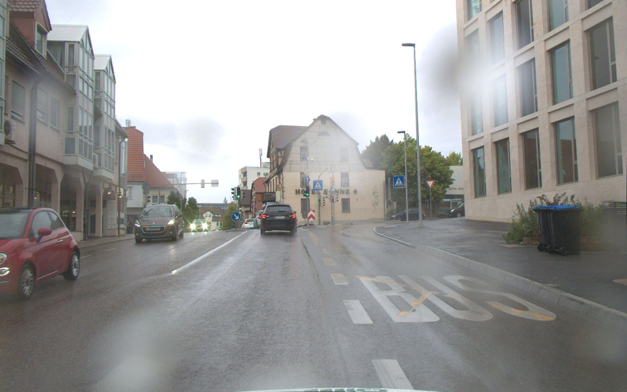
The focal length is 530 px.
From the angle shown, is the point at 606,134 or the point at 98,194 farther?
the point at 98,194

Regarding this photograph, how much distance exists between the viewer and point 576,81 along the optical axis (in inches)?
1025

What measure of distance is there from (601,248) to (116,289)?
443 inches

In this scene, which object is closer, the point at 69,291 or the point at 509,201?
the point at 69,291

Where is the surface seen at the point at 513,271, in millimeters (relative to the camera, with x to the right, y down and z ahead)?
(3658, 1409, 9882)

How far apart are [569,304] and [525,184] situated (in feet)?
80.6

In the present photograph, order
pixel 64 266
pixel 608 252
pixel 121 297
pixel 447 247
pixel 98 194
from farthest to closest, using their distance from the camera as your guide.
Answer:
pixel 98 194 > pixel 447 247 > pixel 608 252 > pixel 64 266 > pixel 121 297

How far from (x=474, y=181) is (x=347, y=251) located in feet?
32.7

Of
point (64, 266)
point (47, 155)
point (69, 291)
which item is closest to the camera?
point (69, 291)

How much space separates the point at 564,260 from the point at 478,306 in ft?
14.7

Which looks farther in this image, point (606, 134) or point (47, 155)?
point (606, 134)

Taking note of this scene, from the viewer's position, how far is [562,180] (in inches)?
1100

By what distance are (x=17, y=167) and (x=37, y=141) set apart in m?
1.74

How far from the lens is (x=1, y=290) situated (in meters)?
8.43

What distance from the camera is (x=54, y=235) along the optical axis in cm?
970

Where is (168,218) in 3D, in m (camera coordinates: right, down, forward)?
(-6.82, 1.09, 23.93)

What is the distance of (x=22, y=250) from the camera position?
8.75 m

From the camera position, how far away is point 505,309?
286 inches

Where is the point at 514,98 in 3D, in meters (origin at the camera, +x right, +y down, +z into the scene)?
(11.44, -5.27, 30.76)

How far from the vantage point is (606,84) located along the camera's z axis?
81.0 feet

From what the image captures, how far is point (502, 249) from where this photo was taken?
13.7 metres

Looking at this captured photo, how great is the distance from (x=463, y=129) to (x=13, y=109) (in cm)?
2757

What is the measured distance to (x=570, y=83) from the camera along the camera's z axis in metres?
27.0
